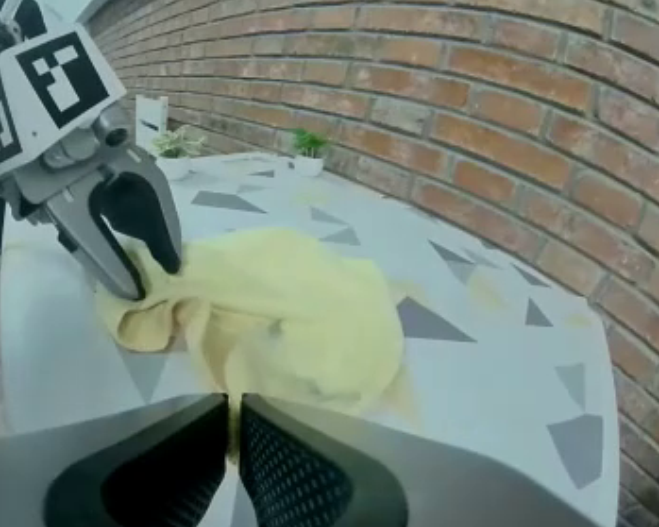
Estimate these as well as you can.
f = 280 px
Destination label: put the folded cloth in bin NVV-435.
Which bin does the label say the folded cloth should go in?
The folded cloth should go in bin NVV-435.
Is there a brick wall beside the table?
Yes, there is.
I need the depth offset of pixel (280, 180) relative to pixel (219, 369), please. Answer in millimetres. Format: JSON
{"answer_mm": 371}
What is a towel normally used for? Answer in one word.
Drying
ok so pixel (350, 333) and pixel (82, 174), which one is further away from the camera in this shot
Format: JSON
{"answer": "pixel (350, 333)"}
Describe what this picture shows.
Two robot grippers are at a yellow cloth on a white table with grey geometric shapes, next to a brick wall with small potted plants nearby.
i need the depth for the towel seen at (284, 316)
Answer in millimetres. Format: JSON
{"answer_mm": 219}
